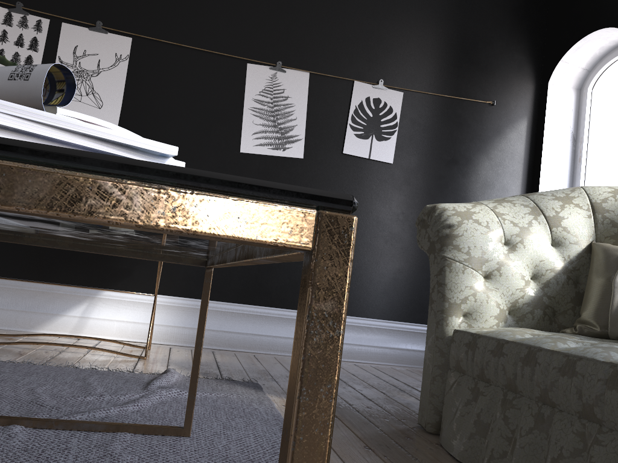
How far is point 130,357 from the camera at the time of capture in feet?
9.77

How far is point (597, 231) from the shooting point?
227 centimetres

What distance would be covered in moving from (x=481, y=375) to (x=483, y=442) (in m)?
0.21

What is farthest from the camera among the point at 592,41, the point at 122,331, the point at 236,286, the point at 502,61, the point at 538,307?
the point at 502,61

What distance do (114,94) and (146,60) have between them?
33 cm

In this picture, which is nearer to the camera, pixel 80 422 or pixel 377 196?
pixel 80 422

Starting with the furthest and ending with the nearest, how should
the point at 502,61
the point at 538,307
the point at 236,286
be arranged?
1. the point at 502,61
2. the point at 236,286
3. the point at 538,307

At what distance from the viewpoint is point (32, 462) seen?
130 centimetres

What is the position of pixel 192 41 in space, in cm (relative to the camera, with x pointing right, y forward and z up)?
(-83, 380, 143)

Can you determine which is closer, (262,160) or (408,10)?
(262,160)

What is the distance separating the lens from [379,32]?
13.6 ft

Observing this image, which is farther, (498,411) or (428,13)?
(428,13)

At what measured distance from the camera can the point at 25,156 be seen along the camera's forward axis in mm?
264

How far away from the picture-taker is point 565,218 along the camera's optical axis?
7.45 ft

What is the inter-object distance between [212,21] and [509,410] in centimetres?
333

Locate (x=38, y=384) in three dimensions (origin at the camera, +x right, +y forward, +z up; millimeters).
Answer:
(-1046, 2073, -551)

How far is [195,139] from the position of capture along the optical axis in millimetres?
3777

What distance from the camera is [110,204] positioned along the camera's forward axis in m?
0.27

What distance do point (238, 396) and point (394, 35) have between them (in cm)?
311

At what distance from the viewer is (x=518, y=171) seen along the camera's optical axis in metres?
4.35

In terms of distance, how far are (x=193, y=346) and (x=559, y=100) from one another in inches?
137

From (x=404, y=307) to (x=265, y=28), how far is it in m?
2.33

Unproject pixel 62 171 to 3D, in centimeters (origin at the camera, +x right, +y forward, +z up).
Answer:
(-12, 27, 4)
